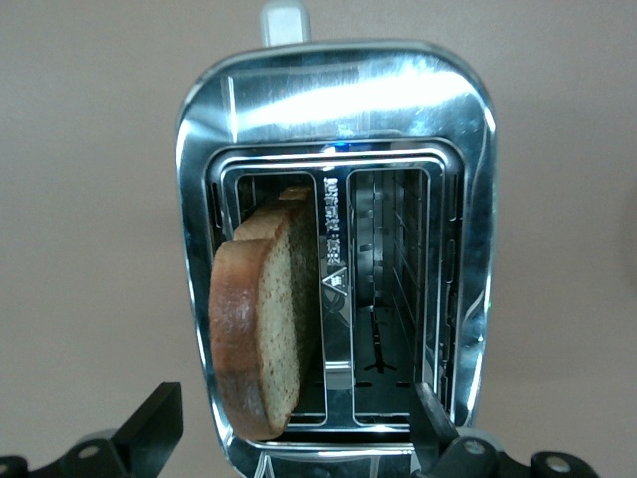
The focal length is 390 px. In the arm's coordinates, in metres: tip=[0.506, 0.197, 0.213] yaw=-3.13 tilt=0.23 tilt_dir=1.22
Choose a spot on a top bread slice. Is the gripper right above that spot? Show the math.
Top bread slice: pixel (264, 281)
Where the gripper would land: (312, 317)
Error right in the image ≈ -0.013 m
Error up in the image ≈ 0.045 m
Image right, in the arm's axes = (cos(yaw), sin(yaw)) = (cos(-3.13), sin(-3.13)) = (-1.000, -0.012)
Image up, in the arm's axes = (-sin(yaw), cos(yaw)) = (0.012, -1.000)
Move = error right · image right + error up · image up = -0.013 · (-1.000, -0.012) + 0.045 · (0.012, -1.000) = (0.014, -0.045) m
New position = tip + move = (0.506, 0.197) + (0.014, -0.045) = (0.520, 0.152) m
Length of the move = √(0.014² + (-0.045)²) = 0.047 m
Lined up (within 0.02 m)? 0.047 ≥ 0.02, so no
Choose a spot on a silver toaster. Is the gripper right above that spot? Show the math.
Silver toaster: pixel (381, 124)
Where the gripper would land: (312, 317)
Error right in the image ≈ 0.035 m
Error up in the image ≈ 0.107 m
Image right, in the arm's axes = (cos(yaw), sin(yaw)) = (cos(-3.13), sin(-3.13)) = (-1.000, -0.012)
Image up, in the arm's axes = (-sin(yaw), cos(yaw)) = (0.012, -1.000)
Move = error right · image right + error up · image up = 0.035 · (-1.000, -0.012) + 0.107 · (0.012, -1.000) = (-0.034, -0.107) m
New position = tip + move = (0.506, 0.197) + (-0.034, -0.107) = (0.472, 0.090) m
Length of the move = √((-0.034)² + (-0.107)²) = 0.112 m
Lined up (within 0.02 m)? 0.112 ≥ 0.02, so no
